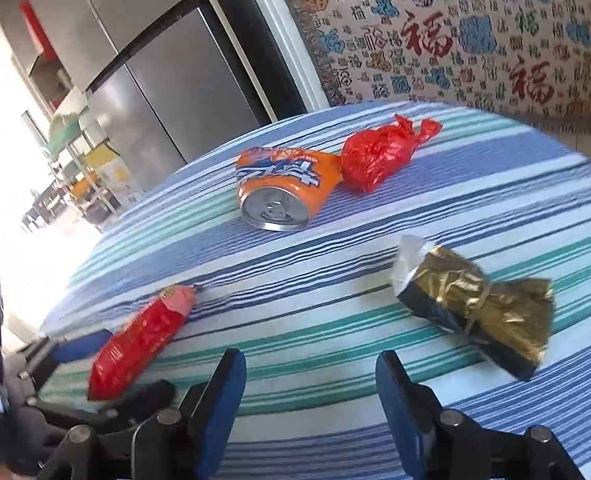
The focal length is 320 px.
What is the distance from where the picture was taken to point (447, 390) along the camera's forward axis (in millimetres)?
115

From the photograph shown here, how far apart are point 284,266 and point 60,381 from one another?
9.83 inches

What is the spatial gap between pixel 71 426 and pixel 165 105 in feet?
3.61

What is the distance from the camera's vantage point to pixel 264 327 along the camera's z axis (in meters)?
0.18

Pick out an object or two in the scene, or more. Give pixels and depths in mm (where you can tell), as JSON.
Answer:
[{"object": "blanket", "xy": [470, 18]}, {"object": "knotted red bag", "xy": [380, 152], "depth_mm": 225}, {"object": "crumpled gold foil packet", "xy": [480, 304], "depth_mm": 108}]

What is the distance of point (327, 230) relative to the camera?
0.726 ft

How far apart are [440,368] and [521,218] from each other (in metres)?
0.11

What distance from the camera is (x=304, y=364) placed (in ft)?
0.50

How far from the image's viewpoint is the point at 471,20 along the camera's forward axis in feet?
1.57

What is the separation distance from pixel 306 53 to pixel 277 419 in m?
0.81

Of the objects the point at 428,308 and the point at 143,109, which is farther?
the point at 143,109

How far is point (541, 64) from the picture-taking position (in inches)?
18.31

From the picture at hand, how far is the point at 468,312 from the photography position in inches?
4.33

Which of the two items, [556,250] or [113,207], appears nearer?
[556,250]

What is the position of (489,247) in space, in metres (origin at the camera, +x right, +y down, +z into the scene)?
(0.112, 0.002, 0.159)

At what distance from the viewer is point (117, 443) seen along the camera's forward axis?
64mm

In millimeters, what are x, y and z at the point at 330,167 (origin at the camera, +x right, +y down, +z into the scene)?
(26, -55, 236)

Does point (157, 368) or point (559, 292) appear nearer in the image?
point (559, 292)
